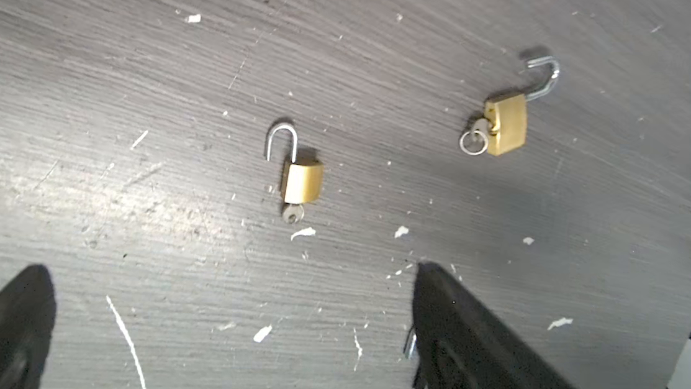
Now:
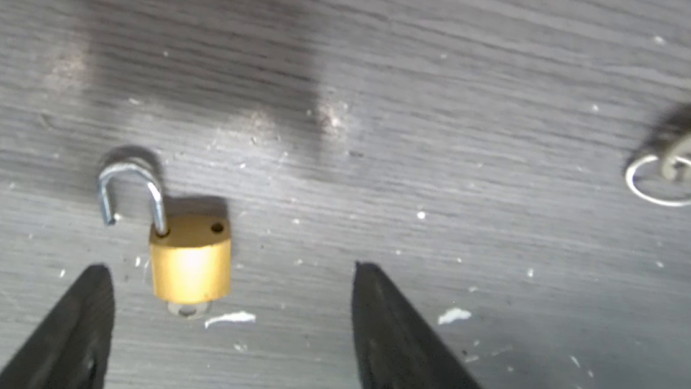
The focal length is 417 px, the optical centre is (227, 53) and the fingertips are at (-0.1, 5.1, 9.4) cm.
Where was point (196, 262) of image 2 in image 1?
[304, 175]
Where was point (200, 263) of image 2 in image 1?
[305, 176]
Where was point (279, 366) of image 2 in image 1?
[321, 273]
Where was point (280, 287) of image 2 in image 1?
[329, 209]
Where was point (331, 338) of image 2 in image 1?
[348, 248]
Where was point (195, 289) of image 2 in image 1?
[301, 194]
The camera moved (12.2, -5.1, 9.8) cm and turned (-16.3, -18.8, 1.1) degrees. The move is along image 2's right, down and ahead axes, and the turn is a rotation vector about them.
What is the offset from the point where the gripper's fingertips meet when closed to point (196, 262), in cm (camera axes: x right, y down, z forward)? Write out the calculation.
Match in image 1: (304, 175)
Lens distortion: small
Without the rotation = (304, 175) rotated by (16.3, 18.8, -1.1) degrees = (456, 56)
Shift in x = 456 - 196 = 260 px
Pixels from centre = 456 - 227 = 229 px
Depth = (focal length * move right - pixels from centre * move ahead) / shift = (417 * 12.2 - 229 * 9.8) / 260 = (5087.4 - 2244.2) / 260 = 2843.2 / 260 = 10.9 cm
Right of the camera: about -0.8 cm
Down from the camera: about 5.2 cm
From the fingertips = (right, down, depth) - fingertips = (-0.8, 5.2, 10.9) - (-0.1, 5.1, 9.4) = (-0.7, 0.1, 1.5) cm
Is that point where the fingertips would close? maybe
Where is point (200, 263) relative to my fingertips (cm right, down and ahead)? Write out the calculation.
Match in image 1: (305, 176)
Lens distortion: small
Without the rotation = (305, 176) rotated by (16.3, 18.8, -1.1) degrees = (457, 57)
Shift in x = 457 - 200 = 257 px
Pixels from centre = 457 - 227 = 230 px
Depth = (focal length * move right - pixels from centre * move ahead) / shift = (417 * 12.2 - 230 * 9.8) / 257 = (5087.4 - 2254) / 257 = 2833.4 / 257 = 11.0 cm
Right of the camera: about -0.7 cm
Down from the camera: about 5.2 cm
From the fingertips = (right, down, depth) - fingertips = (-0.7, 5.2, 11.0) - (-0.1, 5.1, 9.4) = (-0.6, 0.1, 1.6) cm
Is that point where the fingertips would close? maybe
